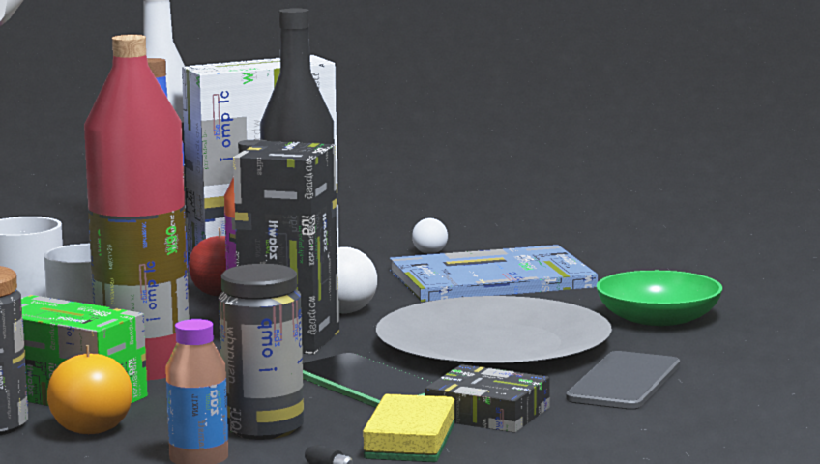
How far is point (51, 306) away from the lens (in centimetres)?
193.8

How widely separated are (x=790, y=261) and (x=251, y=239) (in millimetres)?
656

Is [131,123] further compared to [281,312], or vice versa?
[131,123]

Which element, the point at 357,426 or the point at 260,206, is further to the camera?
the point at 260,206

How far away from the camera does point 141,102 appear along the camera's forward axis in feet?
6.34

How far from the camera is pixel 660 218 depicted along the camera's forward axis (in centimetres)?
257.0

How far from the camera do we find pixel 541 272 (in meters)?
2.28

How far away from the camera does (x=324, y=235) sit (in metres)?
2.06

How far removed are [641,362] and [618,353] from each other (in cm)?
3.4

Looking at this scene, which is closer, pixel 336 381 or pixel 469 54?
pixel 336 381

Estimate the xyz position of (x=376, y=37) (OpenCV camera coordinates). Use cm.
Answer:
(-6.2, -36.1, 399.1)

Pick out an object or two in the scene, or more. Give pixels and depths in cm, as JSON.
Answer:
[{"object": "book", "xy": [492, 273], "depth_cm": 228.3}, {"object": "jar", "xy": [262, 350], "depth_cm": 179.3}]

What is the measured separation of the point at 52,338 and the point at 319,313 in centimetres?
28.4

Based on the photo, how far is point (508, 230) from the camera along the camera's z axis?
2524mm

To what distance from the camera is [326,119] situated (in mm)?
2189

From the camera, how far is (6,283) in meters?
1.81

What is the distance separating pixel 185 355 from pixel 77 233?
82.7cm

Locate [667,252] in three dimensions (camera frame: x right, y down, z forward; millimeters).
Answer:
(288, 23, 2413)
